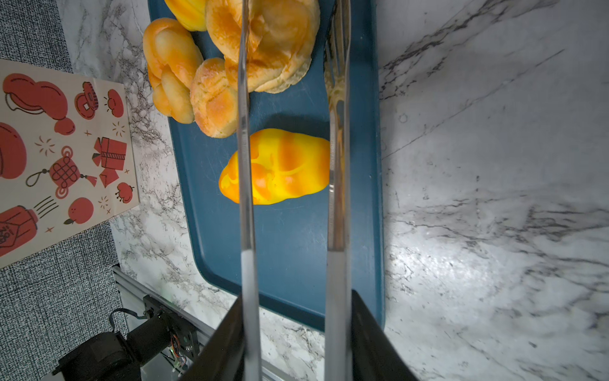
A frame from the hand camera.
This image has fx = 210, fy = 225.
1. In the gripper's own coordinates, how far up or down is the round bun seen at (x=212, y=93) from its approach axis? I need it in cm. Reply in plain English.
The gripper's vertical error to the round bun seen at (x=212, y=93), expressed in its own frame, is 7.1 centimetres up.
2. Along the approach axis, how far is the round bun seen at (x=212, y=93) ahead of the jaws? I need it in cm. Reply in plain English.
To be level with the round bun seen at (x=212, y=93), the gripper must still advance 14.0 centimetres.
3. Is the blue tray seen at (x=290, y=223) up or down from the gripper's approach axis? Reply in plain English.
In gripper coordinates, the vertical direction toward the blue tray seen at (x=290, y=223) is down.
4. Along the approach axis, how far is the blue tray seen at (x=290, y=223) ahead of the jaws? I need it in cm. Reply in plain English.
To be level with the blue tray seen at (x=290, y=223), the gripper must still advance 11.3 centimetres.
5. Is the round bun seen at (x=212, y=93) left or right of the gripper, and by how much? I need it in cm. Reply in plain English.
The arm's lateral step to align the jaws with the round bun seen at (x=212, y=93) is 7.6 centimetres to the left.
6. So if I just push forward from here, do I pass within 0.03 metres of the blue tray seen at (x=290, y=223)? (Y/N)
N
